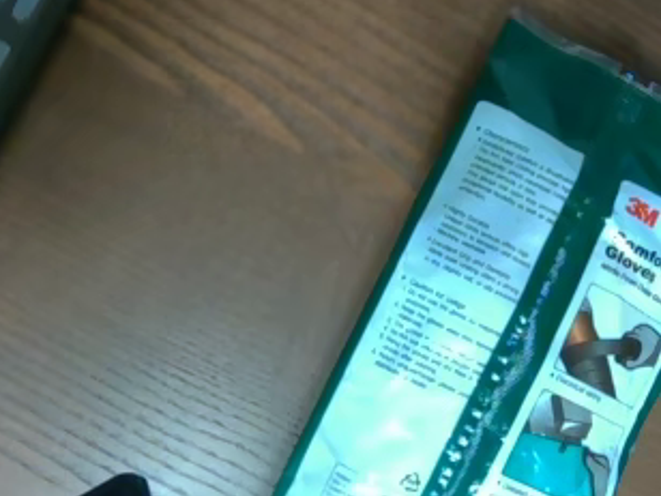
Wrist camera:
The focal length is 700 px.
Is the separation between the point at [196, 333] and the camera under 100 mm? Reply YES or NO.
=> NO.
depth check: the point at [35, 153] beyond the point at [389, 413]? Reply YES or NO.
=> YES.
Depth of the point at [91, 256] minus depth of the point at [580, 117]?
=> 49 mm.
